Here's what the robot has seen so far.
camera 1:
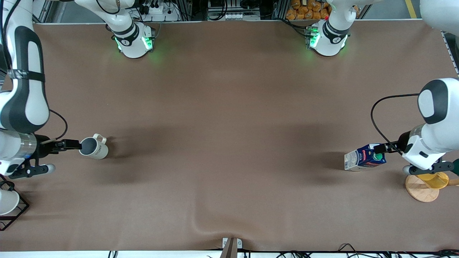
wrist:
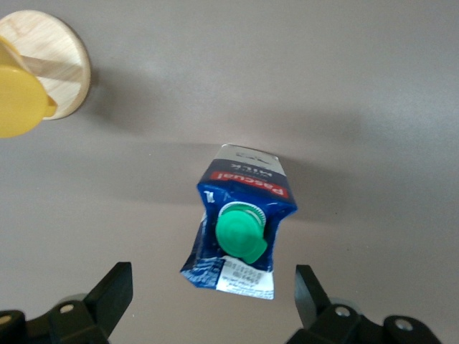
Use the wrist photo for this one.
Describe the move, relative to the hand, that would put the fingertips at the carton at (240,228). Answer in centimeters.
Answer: 1.5 centimetres to the right, 2.8 centimetres up, 1.4 centimetres forward
